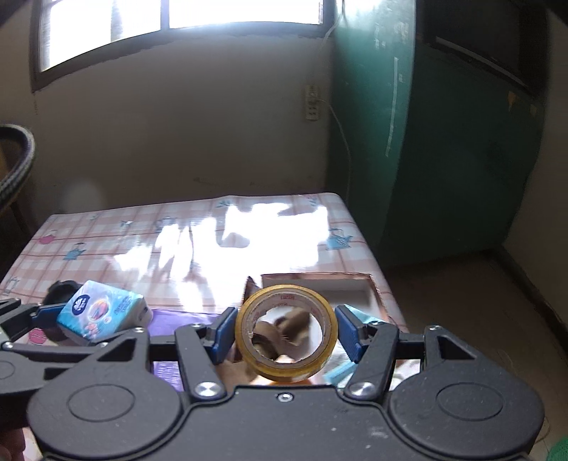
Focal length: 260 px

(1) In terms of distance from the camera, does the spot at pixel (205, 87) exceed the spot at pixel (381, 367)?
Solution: yes
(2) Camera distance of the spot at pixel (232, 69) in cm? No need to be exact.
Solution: 87 cm
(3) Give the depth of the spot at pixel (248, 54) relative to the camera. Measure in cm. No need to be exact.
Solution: 84 cm
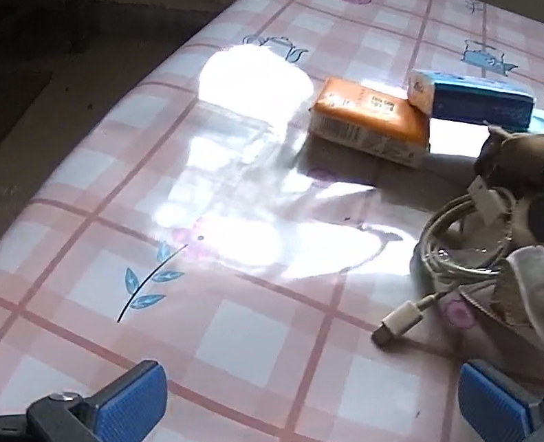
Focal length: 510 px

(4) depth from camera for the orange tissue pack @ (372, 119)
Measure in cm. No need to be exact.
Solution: 30 cm
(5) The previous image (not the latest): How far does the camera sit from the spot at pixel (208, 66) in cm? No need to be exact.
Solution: 84 cm
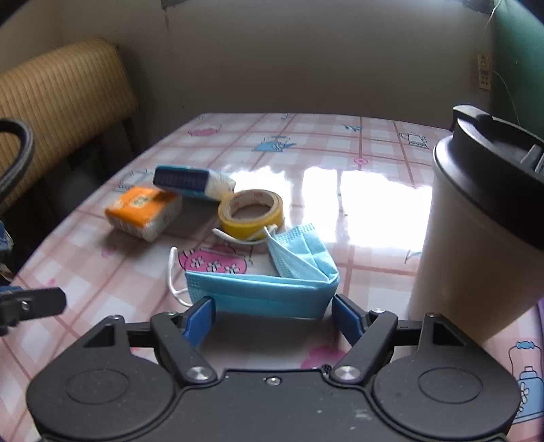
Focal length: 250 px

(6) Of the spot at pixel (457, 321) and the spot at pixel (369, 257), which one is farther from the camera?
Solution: the spot at pixel (369, 257)
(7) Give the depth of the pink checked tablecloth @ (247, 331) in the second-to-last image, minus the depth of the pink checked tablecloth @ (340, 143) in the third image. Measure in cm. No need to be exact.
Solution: -12 cm
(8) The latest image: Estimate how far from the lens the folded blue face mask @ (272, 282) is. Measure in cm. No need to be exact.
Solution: 13 cm
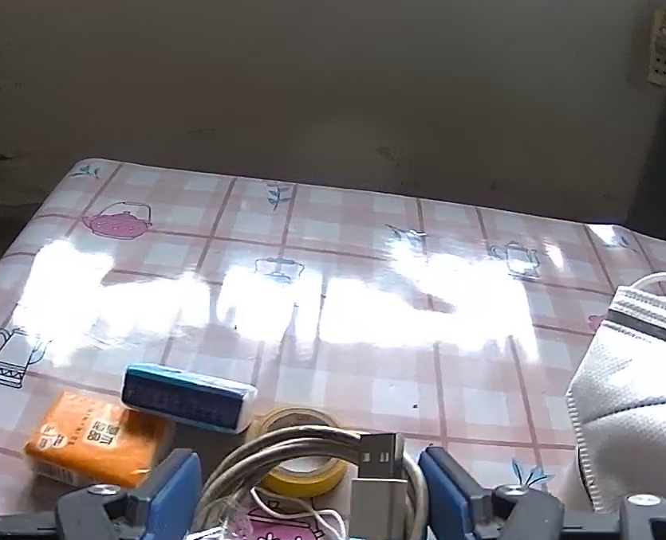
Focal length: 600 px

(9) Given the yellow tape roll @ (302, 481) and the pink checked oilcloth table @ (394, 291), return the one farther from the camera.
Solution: the pink checked oilcloth table
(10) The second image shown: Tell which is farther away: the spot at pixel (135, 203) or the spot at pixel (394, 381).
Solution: the spot at pixel (135, 203)
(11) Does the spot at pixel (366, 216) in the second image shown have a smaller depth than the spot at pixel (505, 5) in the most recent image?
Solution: yes
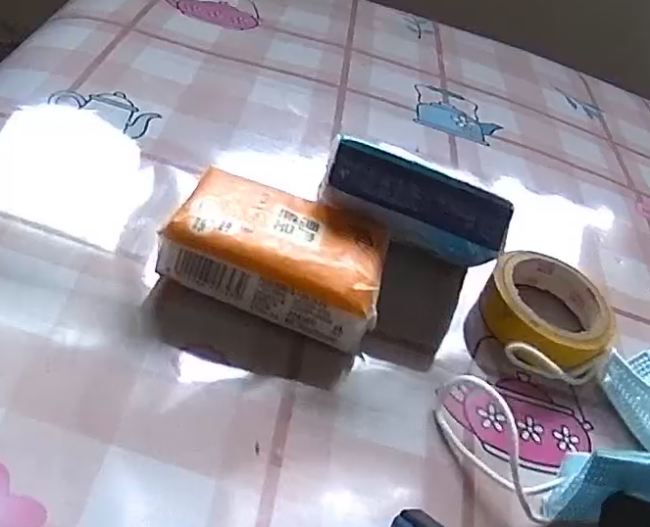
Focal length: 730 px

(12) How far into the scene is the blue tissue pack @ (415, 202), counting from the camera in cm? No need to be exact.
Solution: 27 cm
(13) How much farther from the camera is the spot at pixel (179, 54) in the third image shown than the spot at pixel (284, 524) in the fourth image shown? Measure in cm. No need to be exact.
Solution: 51 cm
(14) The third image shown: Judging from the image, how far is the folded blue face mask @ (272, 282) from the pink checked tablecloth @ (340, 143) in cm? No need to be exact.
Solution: 28 cm
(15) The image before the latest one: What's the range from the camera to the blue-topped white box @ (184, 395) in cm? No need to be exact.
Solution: 32 cm
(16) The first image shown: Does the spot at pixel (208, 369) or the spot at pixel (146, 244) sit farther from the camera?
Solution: the spot at pixel (146, 244)
